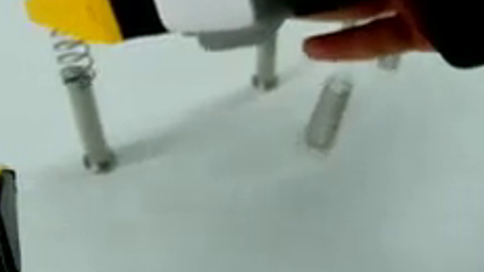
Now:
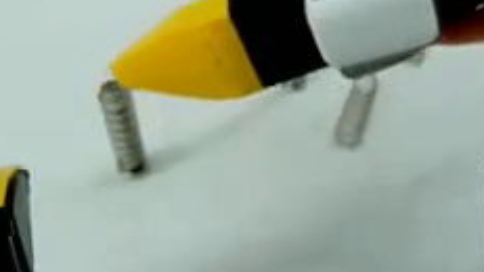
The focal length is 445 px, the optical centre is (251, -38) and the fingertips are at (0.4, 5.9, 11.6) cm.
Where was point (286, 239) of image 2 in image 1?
[255, 239]
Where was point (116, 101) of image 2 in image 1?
[80, 95]
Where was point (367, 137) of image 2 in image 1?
[338, 139]
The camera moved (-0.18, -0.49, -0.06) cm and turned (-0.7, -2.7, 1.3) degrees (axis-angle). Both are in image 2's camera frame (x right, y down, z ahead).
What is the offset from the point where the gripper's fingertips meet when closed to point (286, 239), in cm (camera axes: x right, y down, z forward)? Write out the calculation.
In image 1: (255, 239)
Lens distortion: too large to triangulate
Depth ≈ 17.2 cm
Right of the camera ≈ 1.5 cm
Down from the camera ≈ 12.5 cm
From the fingertips = (right, down, depth) − fingertips = (1.5, 12.5, 17.2) − (0.4, 5.9, 11.6) = (1.1, 6.6, 5.6) cm
If I closed now, would that point be between the fingertips? no
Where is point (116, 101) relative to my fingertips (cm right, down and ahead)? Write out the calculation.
In image 1: (80, 95)
Lens distortion: too large to triangulate
Depth ≈ 18.3 cm
Right of the camera ≈ -6.0 cm
Down from the camera ≈ 6.1 cm
From the fingertips = (right, down, depth) − fingertips = (-6.0, 6.1, 18.3) − (0.4, 5.9, 11.6) = (-6.4, 0.2, 6.7) cm
If I closed now, would that point be between the fingertips? no
